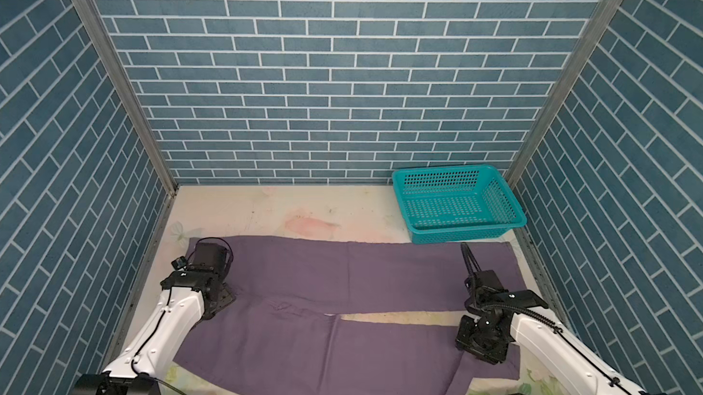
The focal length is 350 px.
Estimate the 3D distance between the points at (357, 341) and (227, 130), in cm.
72.9
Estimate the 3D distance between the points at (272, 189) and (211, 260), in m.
0.59
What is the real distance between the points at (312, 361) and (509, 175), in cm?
90.9
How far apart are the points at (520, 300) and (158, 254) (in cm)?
95.6
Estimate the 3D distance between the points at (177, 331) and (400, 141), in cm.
85.9
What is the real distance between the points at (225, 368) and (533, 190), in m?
1.05
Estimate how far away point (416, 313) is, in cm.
93.2
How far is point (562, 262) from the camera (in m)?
1.00
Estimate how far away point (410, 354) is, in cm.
87.5
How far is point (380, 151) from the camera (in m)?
1.16
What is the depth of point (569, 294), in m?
0.97
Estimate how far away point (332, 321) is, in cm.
89.9
